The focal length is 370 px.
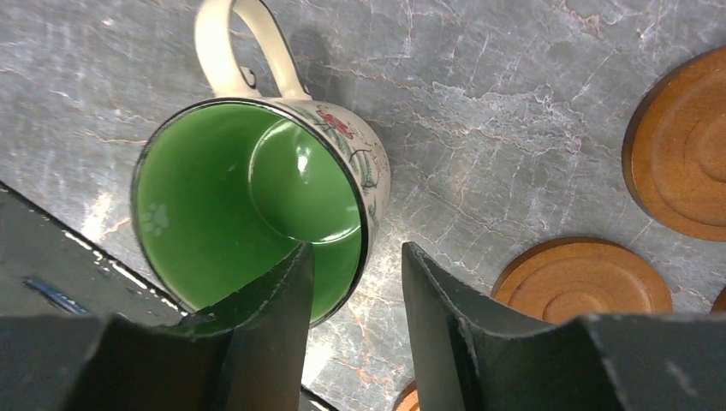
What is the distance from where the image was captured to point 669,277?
23.3cm

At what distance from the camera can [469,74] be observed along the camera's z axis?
0.724 feet

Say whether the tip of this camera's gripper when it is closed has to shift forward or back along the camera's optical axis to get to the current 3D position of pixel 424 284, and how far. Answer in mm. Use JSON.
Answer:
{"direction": "back", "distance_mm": 50}

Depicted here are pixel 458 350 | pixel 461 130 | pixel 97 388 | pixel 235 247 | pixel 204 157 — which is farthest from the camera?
pixel 461 130

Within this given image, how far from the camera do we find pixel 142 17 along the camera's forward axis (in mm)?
243

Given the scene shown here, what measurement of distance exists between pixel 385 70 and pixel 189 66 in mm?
132

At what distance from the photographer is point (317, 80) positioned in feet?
0.77

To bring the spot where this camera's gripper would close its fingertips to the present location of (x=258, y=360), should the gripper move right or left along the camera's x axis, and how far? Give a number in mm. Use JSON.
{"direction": "left", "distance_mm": 17}

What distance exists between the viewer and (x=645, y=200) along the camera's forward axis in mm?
216

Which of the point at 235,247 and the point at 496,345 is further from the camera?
the point at 235,247

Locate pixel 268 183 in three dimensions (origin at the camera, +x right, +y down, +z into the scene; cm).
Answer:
(-6.1, -1.5, 24.4)

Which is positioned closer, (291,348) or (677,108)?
(291,348)

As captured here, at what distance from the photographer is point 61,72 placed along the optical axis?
0.860ft

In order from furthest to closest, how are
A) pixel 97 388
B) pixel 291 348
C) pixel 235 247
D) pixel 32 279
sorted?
pixel 32 279 > pixel 235 247 > pixel 291 348 > pixel 97 388

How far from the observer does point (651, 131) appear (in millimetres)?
206

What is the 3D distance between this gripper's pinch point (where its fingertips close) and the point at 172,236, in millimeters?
88

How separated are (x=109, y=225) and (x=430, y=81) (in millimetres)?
266

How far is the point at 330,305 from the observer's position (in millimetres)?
153

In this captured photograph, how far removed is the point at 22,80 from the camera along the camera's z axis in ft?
0.88

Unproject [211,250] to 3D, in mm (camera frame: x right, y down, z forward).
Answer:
(-77, 22, 191)

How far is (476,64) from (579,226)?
0.12m

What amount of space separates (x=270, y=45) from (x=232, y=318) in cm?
14.8

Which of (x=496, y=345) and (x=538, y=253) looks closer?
(x=496, y=345)

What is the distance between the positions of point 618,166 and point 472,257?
0.10 metres

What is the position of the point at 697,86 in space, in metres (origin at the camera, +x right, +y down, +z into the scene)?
(0.181, -0.065, 0.197)

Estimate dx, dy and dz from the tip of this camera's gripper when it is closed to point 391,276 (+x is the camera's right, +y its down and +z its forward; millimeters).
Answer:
(23, 33, 114)

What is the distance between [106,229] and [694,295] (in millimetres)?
421
